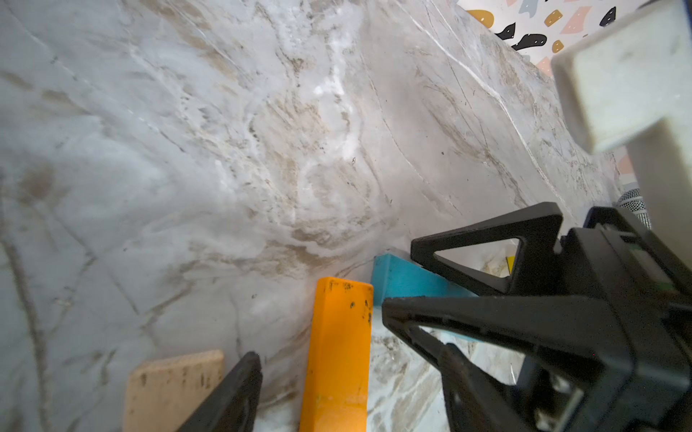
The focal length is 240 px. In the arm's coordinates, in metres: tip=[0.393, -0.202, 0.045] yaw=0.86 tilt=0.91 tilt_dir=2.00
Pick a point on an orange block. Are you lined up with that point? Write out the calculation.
Orange block: pixel (337, 355)
Spot straight below the gripper: (322, 355)
Error right in the image: about 0.008 m
Error up in the image: about -0.001 m
Image right, in the arm's axes = (cos(yaw), sin(yaw)) = (cos(0.86), sin(0.86)) = (0.652, 0.758)
Image up, in the arm's axes = (-sin(yaw), cos(yaw)) = (-0.758, 0.652)
Move = error right * image right + error up * image up = 0.008 * (0.652, 0.758) + (-0.001) * (-0.758, 0.652) = (0.006, 0.005) m
New position = tip + move = (0.393, -0.202) + (0.006, 0.005) = (0.399, -0.197) m
Distance to move = sqrt(0.006^2 + 0.005^2) = 0.008 m
Lined up (within 0.02 m)? 0.008 < 0.02, so yes
